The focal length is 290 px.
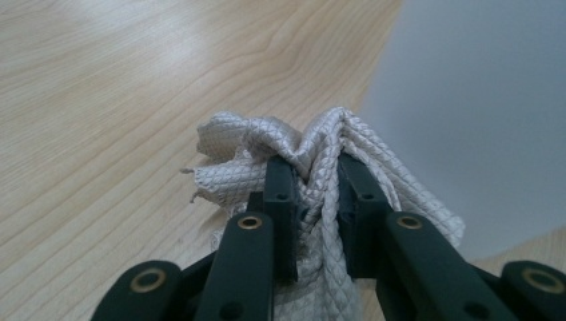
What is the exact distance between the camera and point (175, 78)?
0.592ft

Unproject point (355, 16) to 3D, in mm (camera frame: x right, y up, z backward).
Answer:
(60, 115, -232)

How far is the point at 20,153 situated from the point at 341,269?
0.541 ft

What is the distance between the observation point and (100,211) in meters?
0.132

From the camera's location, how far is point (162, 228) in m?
0.131

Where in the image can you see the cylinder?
[481, 121]

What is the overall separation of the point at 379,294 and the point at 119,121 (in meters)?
0.154

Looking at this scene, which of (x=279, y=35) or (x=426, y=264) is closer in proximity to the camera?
(x=426, y=264)

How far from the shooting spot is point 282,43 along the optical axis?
207 millimetres

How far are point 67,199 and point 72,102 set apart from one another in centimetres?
6.3

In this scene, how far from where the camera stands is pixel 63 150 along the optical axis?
14.7cm

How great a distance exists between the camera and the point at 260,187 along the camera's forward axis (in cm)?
10.5

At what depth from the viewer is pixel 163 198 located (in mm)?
138

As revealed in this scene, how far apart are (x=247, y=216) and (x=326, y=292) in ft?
0.099

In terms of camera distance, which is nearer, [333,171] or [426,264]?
[426,264]

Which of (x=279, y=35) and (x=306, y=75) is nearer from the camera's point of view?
(x=306, y=75)

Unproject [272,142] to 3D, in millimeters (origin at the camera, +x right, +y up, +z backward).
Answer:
(-3, 6, -96)

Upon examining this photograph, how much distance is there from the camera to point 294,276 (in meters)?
0.077
